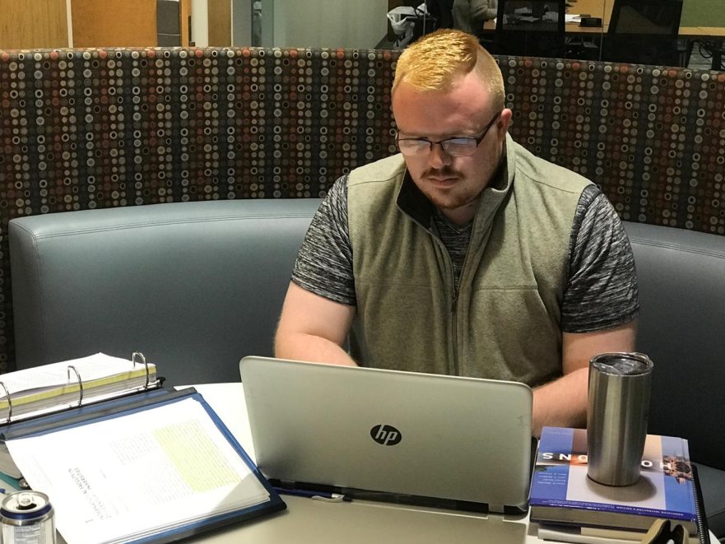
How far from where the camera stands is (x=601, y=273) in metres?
1.68

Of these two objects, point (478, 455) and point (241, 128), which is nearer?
point (478, 455)

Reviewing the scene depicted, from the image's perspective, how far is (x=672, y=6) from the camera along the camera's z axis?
2.62 meters

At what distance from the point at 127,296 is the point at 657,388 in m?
1.26

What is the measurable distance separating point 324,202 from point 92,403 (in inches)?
24.0

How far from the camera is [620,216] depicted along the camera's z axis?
2478 millimetres

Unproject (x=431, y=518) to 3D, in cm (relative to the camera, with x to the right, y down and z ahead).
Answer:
(9, 32, 123)

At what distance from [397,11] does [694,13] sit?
2.81 feet

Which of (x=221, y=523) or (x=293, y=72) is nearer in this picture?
(x=221, y=523)

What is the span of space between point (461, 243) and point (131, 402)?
0.65m

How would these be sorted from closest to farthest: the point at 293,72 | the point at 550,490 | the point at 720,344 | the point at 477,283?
the point at 550,490 < the point at 477,283 < the point at 720,344 < the point at 293,72

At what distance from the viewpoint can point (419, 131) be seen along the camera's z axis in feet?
5.30

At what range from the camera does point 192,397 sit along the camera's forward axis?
1.52 meters

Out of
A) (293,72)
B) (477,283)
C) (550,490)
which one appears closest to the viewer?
(550,490)

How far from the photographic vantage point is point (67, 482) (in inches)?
49.4

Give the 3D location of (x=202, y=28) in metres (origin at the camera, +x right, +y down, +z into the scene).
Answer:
(-0.67, -1.02, 3.97)

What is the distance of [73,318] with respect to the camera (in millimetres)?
2231

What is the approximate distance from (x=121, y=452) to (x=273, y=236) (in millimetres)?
1094

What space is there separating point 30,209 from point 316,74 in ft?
2.71

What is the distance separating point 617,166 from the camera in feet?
8.01

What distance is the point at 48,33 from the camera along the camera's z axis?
297 cm

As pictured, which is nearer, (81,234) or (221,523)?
(221,523)

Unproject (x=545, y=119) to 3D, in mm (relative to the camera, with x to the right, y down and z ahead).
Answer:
(482, -402, 2503)
